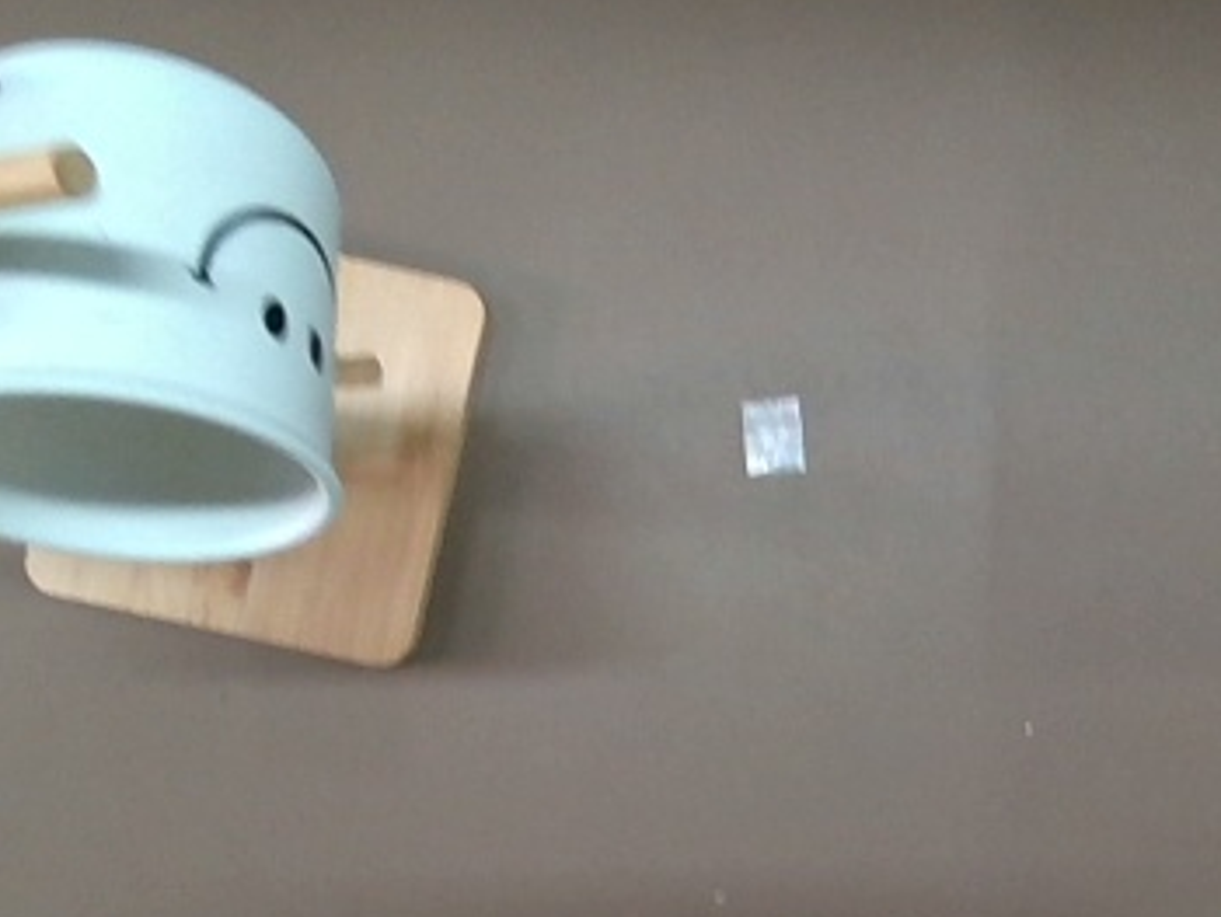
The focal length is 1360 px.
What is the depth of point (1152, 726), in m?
0.568
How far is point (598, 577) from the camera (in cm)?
56.2
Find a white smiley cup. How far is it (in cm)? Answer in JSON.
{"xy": [116, 360], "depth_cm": 26.6}
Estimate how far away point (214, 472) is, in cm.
33.6
